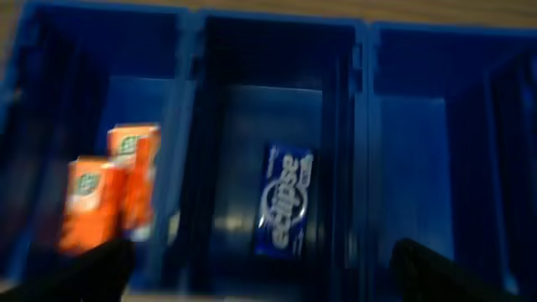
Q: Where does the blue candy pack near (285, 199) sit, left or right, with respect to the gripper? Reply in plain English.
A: Right, no doubt.
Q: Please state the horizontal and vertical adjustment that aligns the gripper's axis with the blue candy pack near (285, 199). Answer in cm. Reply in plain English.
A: Move 1.1 centimeters right and 4.1 centimeters down.
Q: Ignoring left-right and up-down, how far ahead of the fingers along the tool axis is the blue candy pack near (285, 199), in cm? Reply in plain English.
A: Roughly 7.6 centimeters.
